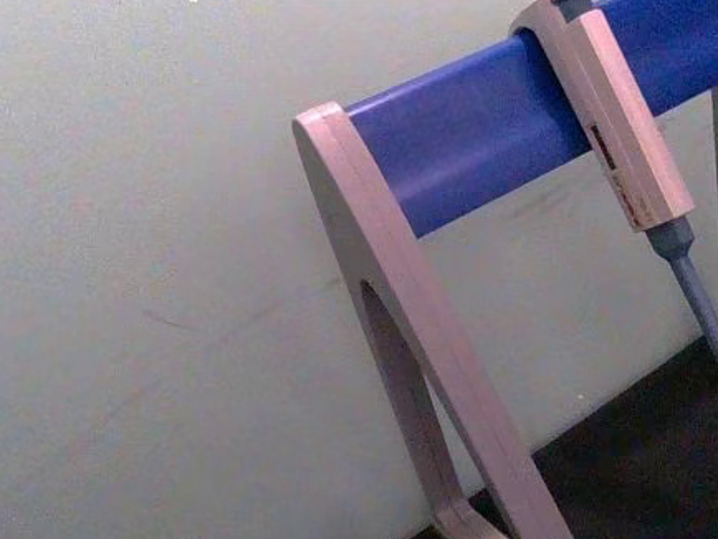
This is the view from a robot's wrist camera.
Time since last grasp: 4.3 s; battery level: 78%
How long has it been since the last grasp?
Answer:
It has been 4.3 seconds since the last grasp.
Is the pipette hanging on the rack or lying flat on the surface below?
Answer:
It is hanging on the rack.
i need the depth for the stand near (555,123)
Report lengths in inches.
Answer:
8.4 inches.
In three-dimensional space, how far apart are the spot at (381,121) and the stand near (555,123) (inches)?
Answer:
2.4 inches.
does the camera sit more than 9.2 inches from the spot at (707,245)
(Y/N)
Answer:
Y.
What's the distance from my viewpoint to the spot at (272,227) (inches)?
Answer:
15.0 inches.
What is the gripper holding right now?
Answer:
Nothing
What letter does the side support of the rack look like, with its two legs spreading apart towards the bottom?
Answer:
A
